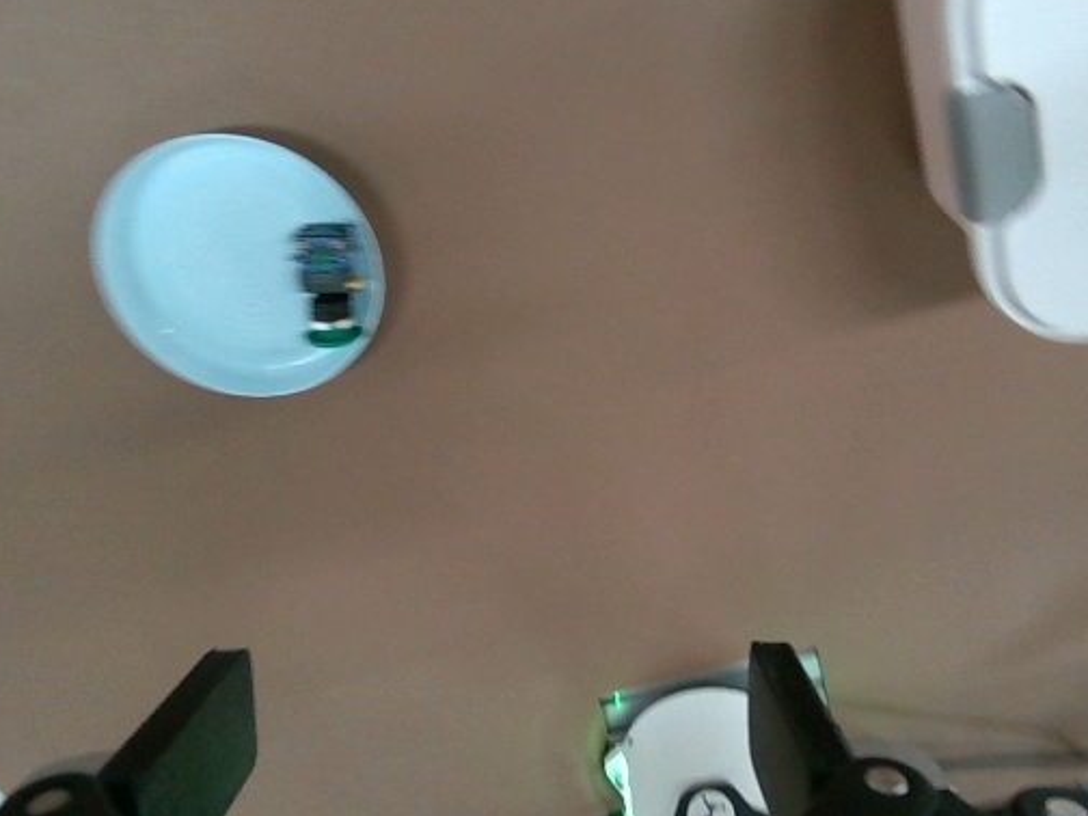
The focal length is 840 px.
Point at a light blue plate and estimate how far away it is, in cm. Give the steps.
Position in the image: (195, 225)
Endpoints: (99, 203), (373, 325)
Apparent size = sqrt((373 - 99)^2 + (325 - 203)^2) = 300 px
Real size: about 18.9 cm
Distance from the camera = focal length * real size / apparent size = 840 * 18.9 / 300 = 52.9 cm
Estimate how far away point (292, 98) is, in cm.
52.3
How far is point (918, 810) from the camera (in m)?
0.098
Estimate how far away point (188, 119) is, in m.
0.529
